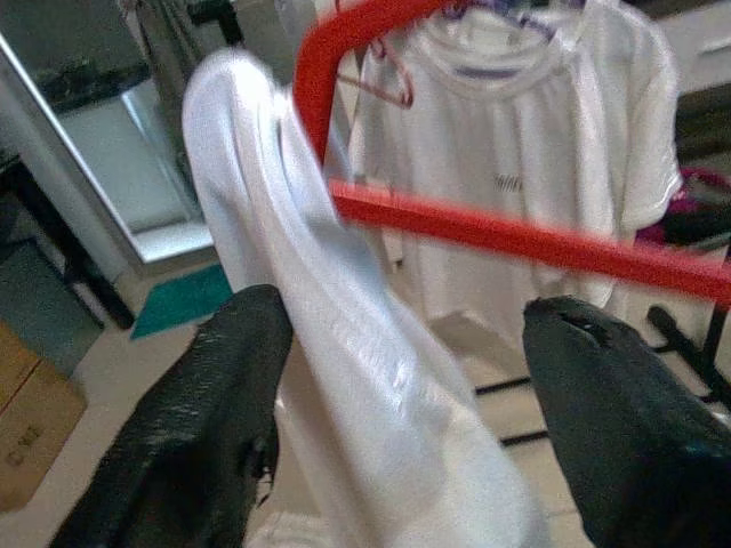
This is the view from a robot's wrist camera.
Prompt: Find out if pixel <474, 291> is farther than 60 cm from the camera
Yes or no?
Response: yes

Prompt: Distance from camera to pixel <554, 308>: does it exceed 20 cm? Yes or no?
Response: no

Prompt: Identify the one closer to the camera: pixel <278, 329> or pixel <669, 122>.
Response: pixel <278, 329>

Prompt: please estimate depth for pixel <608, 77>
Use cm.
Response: ~52.2 cm

